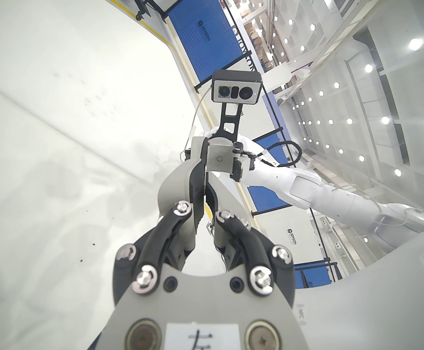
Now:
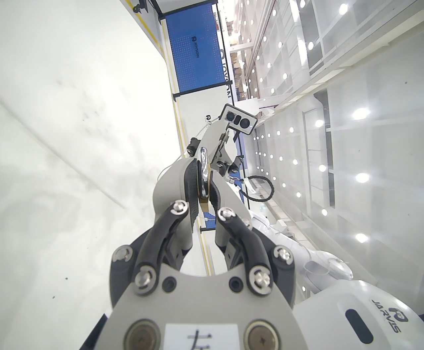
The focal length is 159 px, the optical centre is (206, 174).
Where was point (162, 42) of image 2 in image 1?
[172, 40]
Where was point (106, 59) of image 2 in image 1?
[100, 51]
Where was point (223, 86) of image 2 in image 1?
[241, 61]
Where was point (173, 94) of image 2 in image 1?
[194, 87]
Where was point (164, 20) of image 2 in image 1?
[168, 18]
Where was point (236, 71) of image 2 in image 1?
[255, 41]
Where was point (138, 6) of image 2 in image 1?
[139, 13]
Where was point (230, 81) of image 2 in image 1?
[248, 52]
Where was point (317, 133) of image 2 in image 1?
[369, 80]
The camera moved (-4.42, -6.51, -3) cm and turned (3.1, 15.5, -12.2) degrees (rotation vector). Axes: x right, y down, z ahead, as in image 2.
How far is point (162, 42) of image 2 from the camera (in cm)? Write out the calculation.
Same point in image 1: (172, 40)
Lens distortion: too large to triangulate
Depth by eye: about 289.7 cm
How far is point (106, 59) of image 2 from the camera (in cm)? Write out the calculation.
Same point in image 1: (100, 51)
Lens distortion: too large to triangulate
Depth by eye: about 28.1 cm
